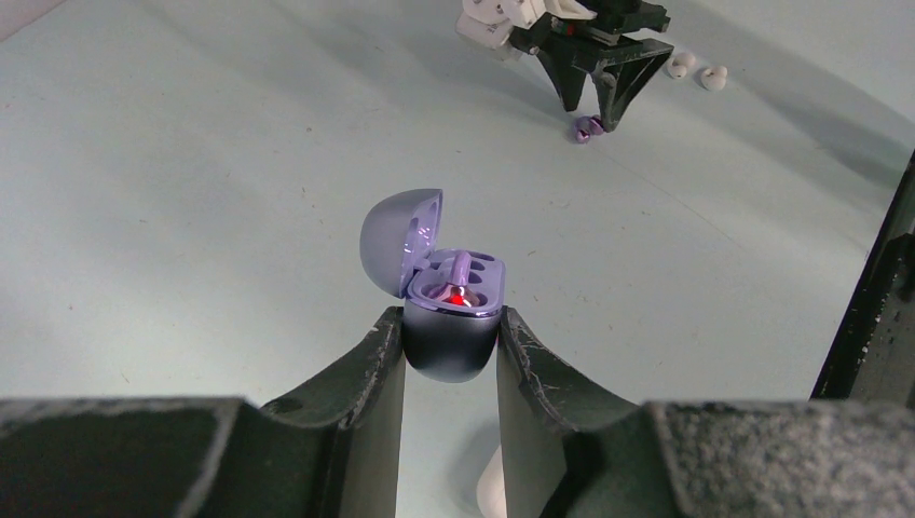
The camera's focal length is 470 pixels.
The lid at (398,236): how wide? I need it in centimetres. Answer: About 2.1 cm.
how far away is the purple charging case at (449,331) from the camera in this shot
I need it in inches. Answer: About 4.7 in.
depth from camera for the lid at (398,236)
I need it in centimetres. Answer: About 12.8 cm.
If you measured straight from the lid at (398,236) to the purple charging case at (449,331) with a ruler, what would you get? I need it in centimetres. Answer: About 3.0 cm.
